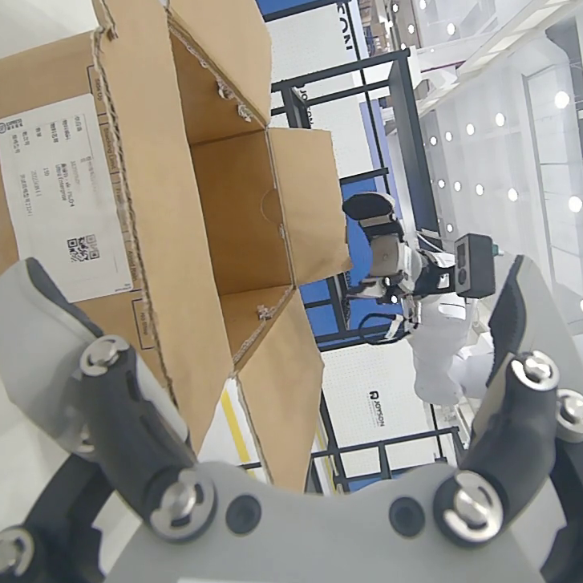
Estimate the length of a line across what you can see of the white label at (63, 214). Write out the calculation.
Actual size ≈ 12.8 cm
Edges: (41, 106), (82, 300)
Size in the image = √((82 − 41)² + (300 − 106)²) = 198 px
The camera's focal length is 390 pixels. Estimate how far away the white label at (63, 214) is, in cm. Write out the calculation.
Depth = focal length × actual size / size in the image = 390 × 12.8 / 198 = 25.2 cm
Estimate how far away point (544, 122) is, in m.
5.173
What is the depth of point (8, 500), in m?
0.219
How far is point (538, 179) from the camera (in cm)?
547.2
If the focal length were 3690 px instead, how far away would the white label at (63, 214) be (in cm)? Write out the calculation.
Depth = focal length × actual size / size in the image = 3690 × 12.8 / 198 = 238.5 cm
